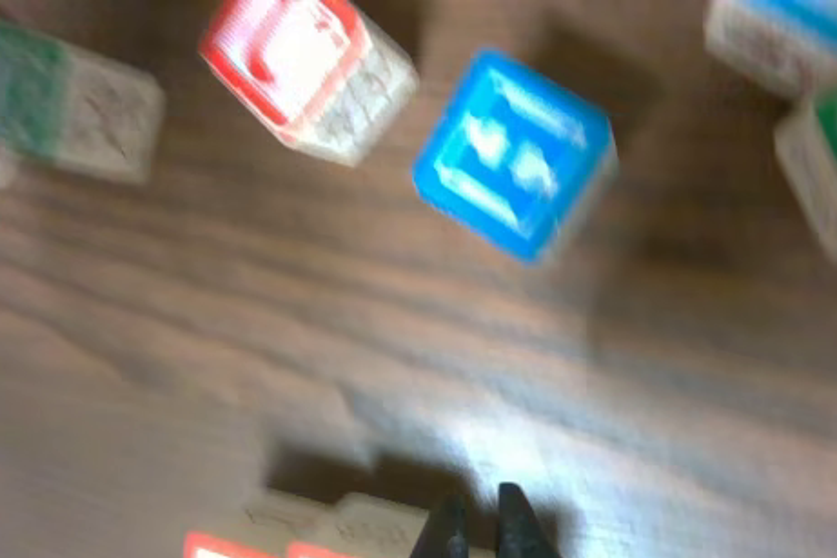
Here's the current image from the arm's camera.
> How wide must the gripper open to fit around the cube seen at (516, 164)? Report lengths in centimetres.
3.1 cm
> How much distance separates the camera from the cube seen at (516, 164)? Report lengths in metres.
0.113 m, roughly.
